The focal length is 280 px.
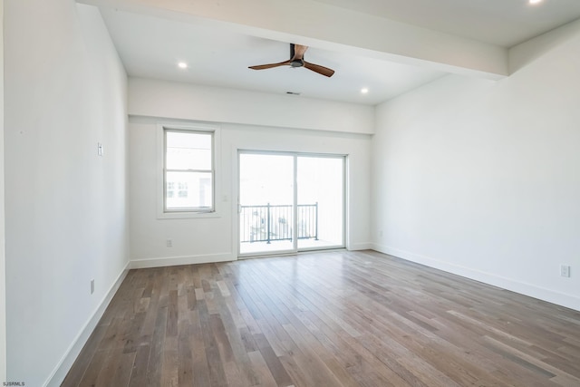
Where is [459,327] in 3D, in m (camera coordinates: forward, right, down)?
(2.62, 1.57, 1.25)

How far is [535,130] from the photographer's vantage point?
3.38 metres

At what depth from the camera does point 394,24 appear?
3031 mm

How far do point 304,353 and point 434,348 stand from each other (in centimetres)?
105

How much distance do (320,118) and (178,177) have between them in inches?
115

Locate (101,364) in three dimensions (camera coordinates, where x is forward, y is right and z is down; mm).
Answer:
(2047, -1373, 1244)

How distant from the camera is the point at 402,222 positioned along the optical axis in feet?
17.6

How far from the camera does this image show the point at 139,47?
3549mm

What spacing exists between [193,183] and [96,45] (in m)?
2.63

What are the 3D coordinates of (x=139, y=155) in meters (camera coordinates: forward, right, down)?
(4.66, -2.49, -0.63)

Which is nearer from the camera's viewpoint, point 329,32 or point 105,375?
point 105,375

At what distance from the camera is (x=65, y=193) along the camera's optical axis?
2.01m

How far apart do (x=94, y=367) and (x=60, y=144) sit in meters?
1.59

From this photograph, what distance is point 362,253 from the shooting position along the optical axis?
5.81 m

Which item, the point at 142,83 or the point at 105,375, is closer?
the point at 105,375

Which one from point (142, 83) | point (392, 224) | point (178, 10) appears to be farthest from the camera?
point (392, 224)

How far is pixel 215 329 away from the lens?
258cm

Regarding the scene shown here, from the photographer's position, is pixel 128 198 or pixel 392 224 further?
pixel 392 224

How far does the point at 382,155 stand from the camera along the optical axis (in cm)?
592

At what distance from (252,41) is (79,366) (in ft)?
11.5

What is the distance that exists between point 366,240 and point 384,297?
2919mm

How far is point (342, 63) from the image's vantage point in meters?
4.00

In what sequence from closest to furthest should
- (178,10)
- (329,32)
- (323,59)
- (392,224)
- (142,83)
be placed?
(178,10) → (329,32) → (323,59) → (142,83) → (392,224)
